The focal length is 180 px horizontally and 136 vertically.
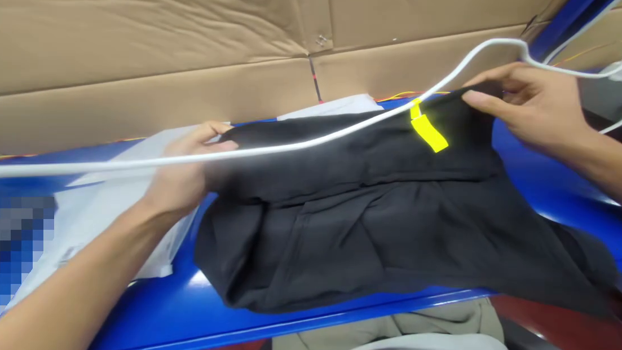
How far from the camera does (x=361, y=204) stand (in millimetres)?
191

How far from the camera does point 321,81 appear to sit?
1.011ft

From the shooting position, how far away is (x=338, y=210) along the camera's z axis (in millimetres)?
191

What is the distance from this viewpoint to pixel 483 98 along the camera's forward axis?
0.154 m

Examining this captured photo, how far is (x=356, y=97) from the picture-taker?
12.44 inches

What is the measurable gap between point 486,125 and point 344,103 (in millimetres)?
223

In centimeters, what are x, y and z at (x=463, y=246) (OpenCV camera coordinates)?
(14.0, 8.7, 15.2)

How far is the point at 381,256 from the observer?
0.515ft

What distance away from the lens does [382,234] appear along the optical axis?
17.0cm

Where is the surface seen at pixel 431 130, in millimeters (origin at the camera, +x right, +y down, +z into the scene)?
(88, -43, 117)

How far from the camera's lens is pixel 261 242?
0.610 ft

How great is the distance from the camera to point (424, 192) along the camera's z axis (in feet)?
0.624

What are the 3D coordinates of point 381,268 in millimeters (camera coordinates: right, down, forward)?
(58, 101, 147)
